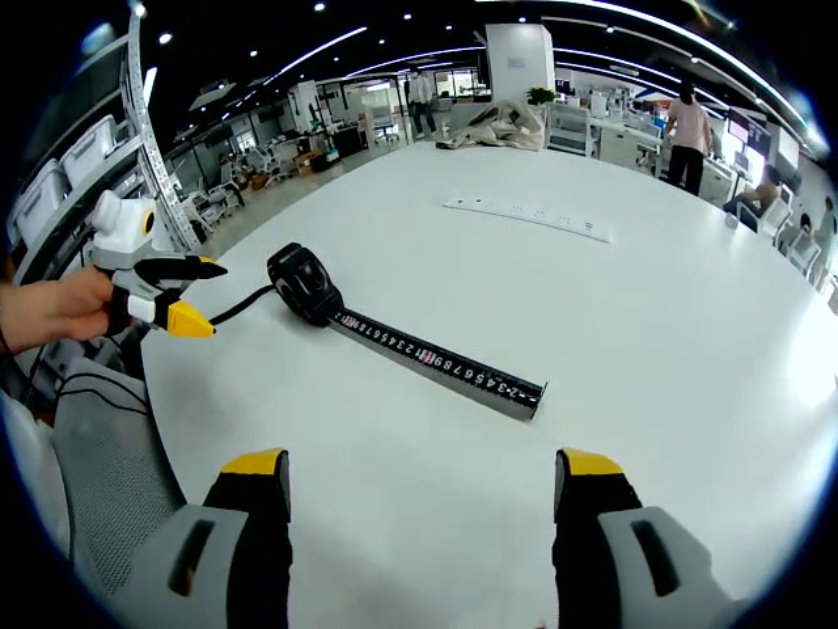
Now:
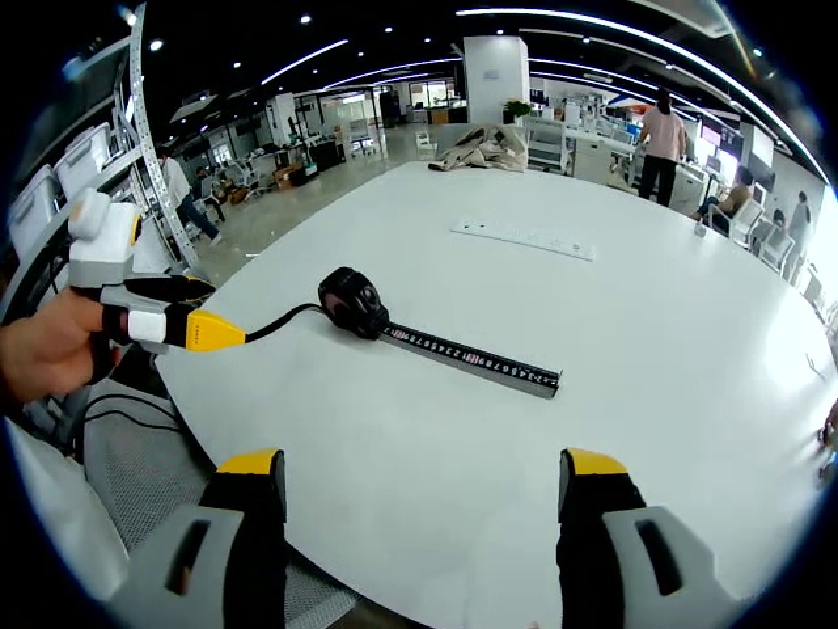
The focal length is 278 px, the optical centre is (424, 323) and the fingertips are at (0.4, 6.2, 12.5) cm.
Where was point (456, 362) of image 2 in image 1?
[408, 360]
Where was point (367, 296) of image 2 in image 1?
[307, 274]
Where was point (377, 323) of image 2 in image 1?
[326, 307]
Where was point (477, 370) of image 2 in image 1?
[434, 374]
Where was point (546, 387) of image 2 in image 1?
[522, 406]
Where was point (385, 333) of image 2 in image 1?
[335, 320]
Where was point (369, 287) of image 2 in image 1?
[312, 264]
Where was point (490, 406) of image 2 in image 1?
[456, 421]
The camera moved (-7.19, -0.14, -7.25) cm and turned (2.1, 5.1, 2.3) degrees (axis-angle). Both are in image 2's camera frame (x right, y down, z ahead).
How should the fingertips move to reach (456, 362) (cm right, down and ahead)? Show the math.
Same point in image 1: (408, 360)
Lens distortion: small
Corrected for the turn = (408, 360) rotated by (-2.1, -5.1, -2.3) degrees = (385, 372)
Shift in x = 385 − 456 = -71 px
Pixels from centre = 385 − 424 = -39 px
Depth = (focal length × move right − pixels from centre × move ahead) / shift = (278 × (-7.19) − (-39) × (-7.25)) / (-71) = (-1998.82 − 282.75) / (-71) = -2281.57 / (-71) = 32.1 cm
Right of the camera = (x − centre x) × depth / focal length = (456 − 424) × 32.1 / 278 = 3.7 cm
Down from the camera = (y − centre y) × depth / focal length = (362 − 323) × 32.1 / 278 = 4.5 cm
From the fingertips = (right, down, depth) − fingertips = (3.7, 4.5, 32.1) − (0.4, 6.2, 12.5) = (3.3, -1.7, 19.6) cm
Between the fingers? no
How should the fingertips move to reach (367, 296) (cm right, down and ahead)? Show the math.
Same point in image 1: (307, 274)
Lens distortion: small
Corrected for the turn = (307, 274) rotated by (-2.1, -5.1, -2.3) degrees = (276, 288)
Shift in x = 276 − 367 = -91 px
Pixels from centre = 276 − 424 = -148 px
Depth = (focal length × move right − pixels from centre × move ahead) / shift = (278 × (-7.19) − (-148) × (-7.25)) / (-91) = (-1998.82 − 1073) / (-91) = -3071.82 / (-91) = 33.8 cm
Right of the camera = (x − centre x) × depth / focal length = (367 − 424) × 33.8 / 278 = -6.9 cm
Down from the camera = (y − centre y) × depth / focal length = (296 − 323) × 33.8 / 278 = -3.3 cm
From the fingertips = (right, down, depth) − fingertips = (-6.9, -3.3, 33.8) − (0.4, 6.2, 12.5) = (-7.3, -9.5, 21.3) cm
Between the fingers? no
